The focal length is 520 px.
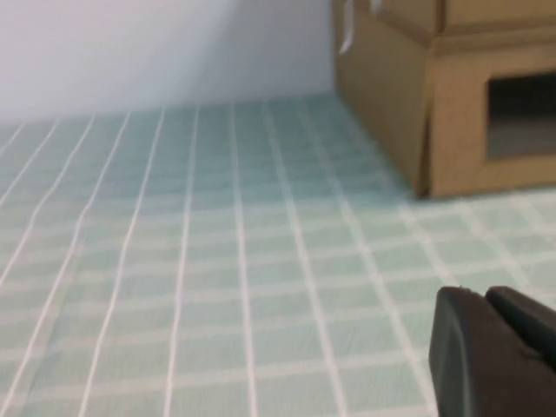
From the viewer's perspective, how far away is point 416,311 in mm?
336

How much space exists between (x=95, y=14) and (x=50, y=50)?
0.074m

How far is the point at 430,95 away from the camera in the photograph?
16.31 inches

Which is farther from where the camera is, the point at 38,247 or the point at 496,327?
the point at 38,247

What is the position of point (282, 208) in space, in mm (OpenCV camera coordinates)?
(9, -6, 455)

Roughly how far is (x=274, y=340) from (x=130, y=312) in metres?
0.102

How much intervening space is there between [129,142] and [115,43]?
0.153 m

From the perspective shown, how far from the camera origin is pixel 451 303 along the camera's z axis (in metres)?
0.107

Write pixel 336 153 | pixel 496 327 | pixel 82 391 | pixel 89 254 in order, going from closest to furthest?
pixel 496 327 < pixel 82 391 < pixel 89 254 < pixel 336 153

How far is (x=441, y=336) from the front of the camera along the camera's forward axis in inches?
4.34

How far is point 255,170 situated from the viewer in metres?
0.524

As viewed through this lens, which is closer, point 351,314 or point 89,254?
point 351,314

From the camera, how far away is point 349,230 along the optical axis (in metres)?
0.419

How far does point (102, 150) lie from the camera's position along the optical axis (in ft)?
1.941

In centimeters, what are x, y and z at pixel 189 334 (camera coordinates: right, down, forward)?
(-5.2, 7.5, 33.2)

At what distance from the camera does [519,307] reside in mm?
103

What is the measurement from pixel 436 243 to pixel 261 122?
0.302 meters

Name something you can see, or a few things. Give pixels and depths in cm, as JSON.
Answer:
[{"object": "boxes", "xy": [469, 130], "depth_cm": 42.7}, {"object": "pale wall", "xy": [131, 52], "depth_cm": 67.8}]
